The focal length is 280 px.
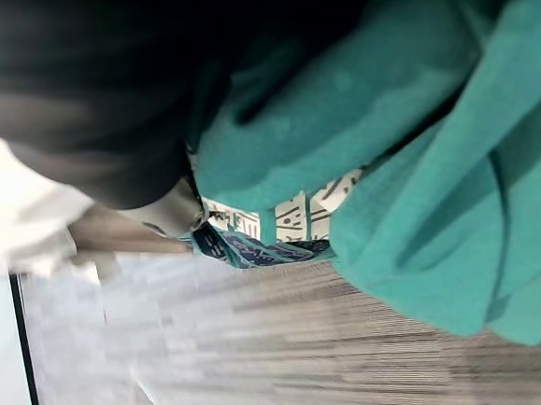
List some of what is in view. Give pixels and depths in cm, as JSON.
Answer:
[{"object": "green cloth", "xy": [409, 189], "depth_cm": 6.1}]

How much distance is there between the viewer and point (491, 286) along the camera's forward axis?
7.4 cm

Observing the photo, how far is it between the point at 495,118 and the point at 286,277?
26.97 inches

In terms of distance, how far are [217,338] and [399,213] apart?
896 mm

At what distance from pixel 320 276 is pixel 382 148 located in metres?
0.626

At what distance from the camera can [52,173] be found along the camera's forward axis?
0.064 meters

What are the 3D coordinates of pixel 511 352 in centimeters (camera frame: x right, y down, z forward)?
(40.0, 25.0, 48.1)

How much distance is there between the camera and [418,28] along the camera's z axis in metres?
0.066

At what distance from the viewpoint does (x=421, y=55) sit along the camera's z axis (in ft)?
0.220

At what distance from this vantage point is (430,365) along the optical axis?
551mm

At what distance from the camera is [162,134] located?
0.215ft

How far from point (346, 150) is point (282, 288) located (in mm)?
681

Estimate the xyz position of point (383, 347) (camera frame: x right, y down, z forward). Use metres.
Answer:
(0.234, 0.303, 0.596)

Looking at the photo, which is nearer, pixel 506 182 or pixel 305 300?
pixel 506 182

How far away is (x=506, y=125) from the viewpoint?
57 mm

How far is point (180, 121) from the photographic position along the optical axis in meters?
0.076

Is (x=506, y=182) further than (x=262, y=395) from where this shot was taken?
No

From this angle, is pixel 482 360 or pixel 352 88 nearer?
pixel 352 88
